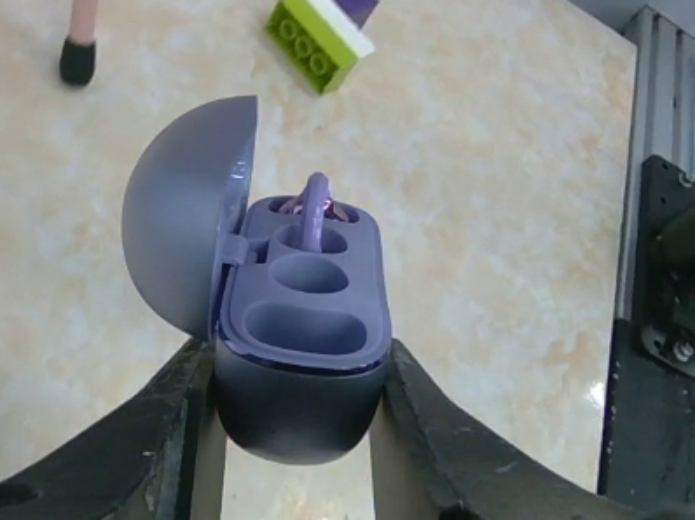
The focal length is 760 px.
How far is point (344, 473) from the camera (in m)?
0.397
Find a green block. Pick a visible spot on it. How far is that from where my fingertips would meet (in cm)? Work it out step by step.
Where the fingertips would meet: pixel (295, 358), depth ≈ 14.9 cm
Green block: pixel (301, 32), depth ≈ 50.9 cm
Ahead = object depth - fingertip depth = 50.9 - 14.9 = 36.0 cm
Right of the fingertips ≈ 0.4 cm
Down from the fingertips ≈ -17.3 cm
Distance = sqrt(ahead^2 + right^2 + down^2) = sqrt(36.0^2 + 0.4^2 + (-17.3)^2) = 39.9 cm
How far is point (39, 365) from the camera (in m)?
0.358
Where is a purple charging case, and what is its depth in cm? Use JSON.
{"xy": [280, 302], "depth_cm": 11.5}
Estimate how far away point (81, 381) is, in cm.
36.4
